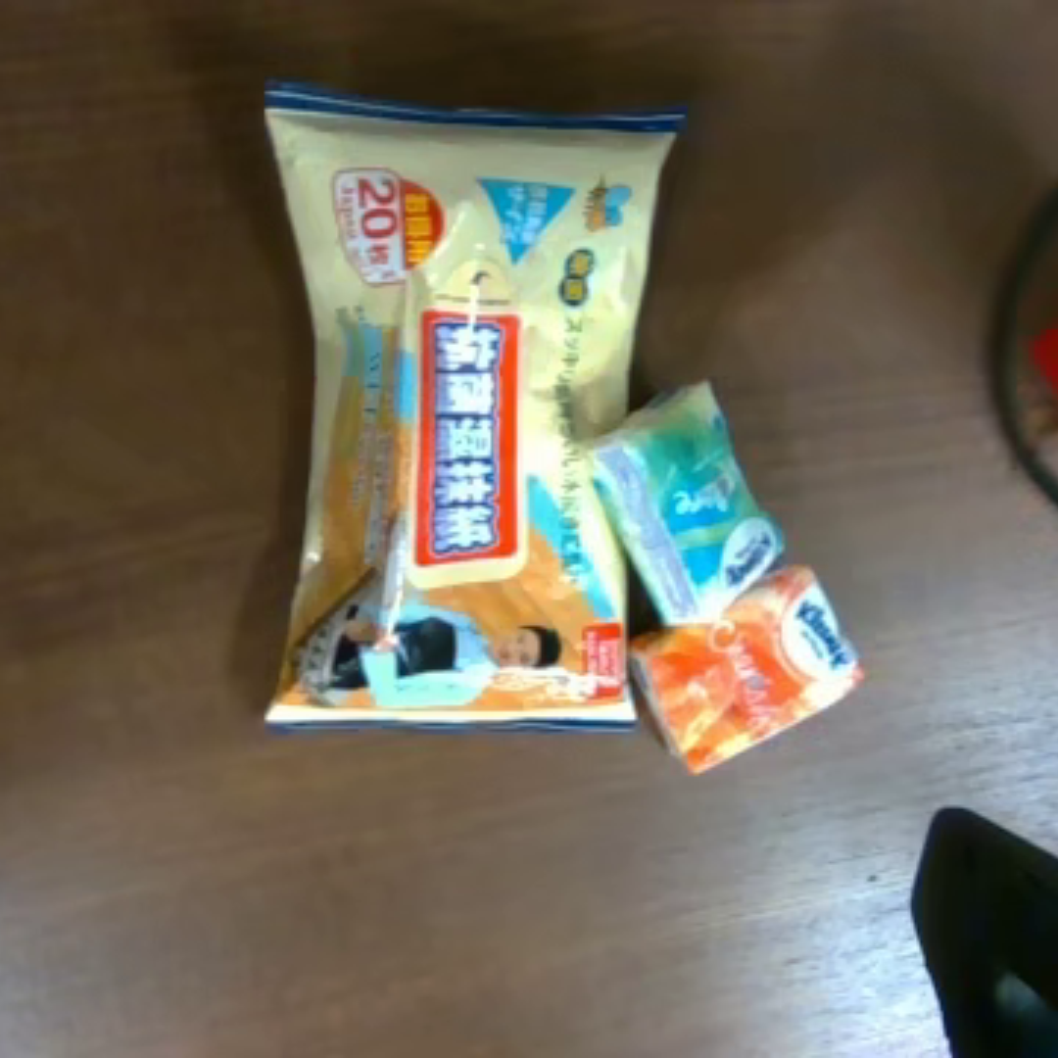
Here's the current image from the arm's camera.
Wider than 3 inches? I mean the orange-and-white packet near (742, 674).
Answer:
No
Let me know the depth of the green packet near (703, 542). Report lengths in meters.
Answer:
Looks like 0.327 meters.
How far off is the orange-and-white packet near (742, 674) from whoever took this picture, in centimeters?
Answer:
The camera is 35.1 centimeters from the orange-and-white packet near (742, 674).
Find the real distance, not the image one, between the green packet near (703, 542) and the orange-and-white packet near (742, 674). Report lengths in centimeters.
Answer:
Just about 5.8 centimeters.
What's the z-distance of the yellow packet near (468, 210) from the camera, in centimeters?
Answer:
Roughly 29.9 centimeters.
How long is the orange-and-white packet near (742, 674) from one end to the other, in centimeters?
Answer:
I'd say 7.4 centimeters.
